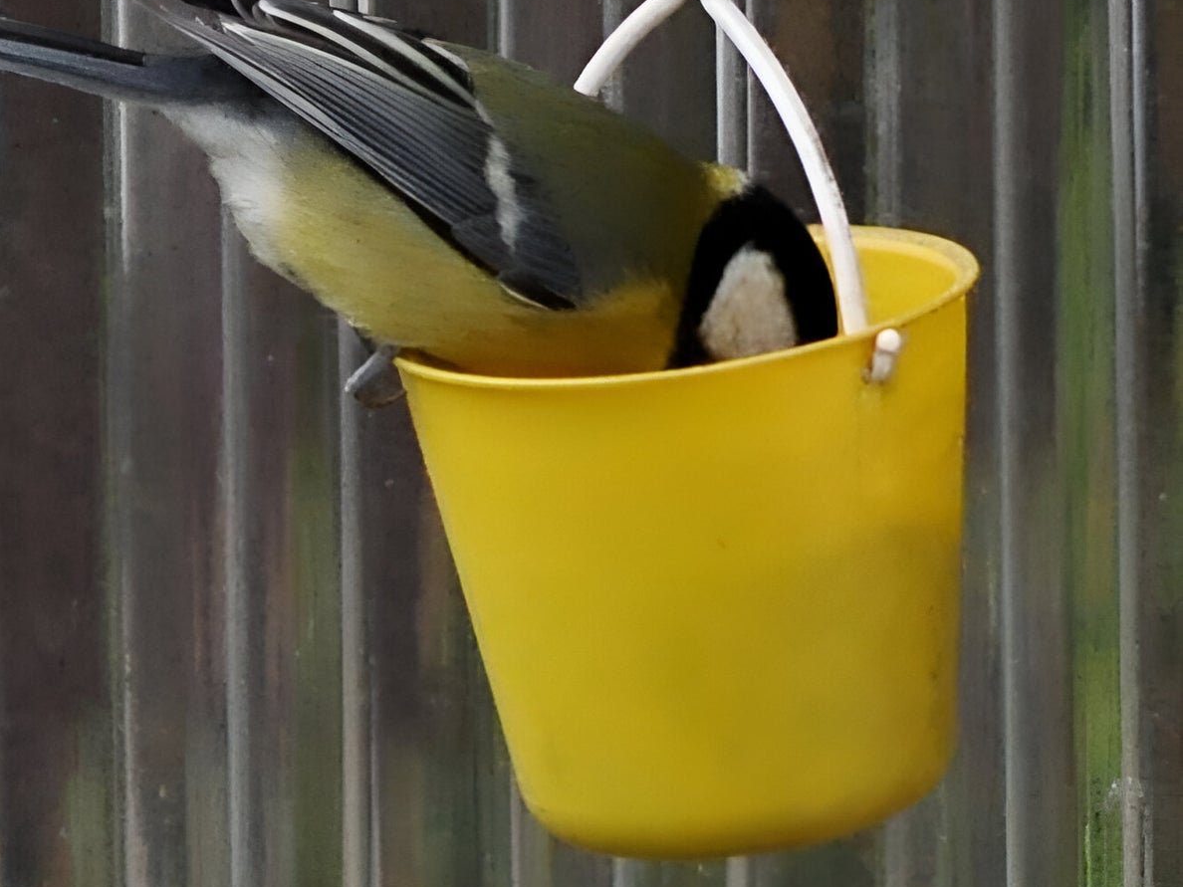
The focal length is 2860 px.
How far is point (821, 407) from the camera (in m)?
0.32
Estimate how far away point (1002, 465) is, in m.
0.43
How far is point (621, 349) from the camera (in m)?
0.36
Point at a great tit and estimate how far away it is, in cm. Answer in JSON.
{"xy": [438, 185], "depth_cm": 37.2}
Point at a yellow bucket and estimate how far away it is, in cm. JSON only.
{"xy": [718, 573], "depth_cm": 32.1}
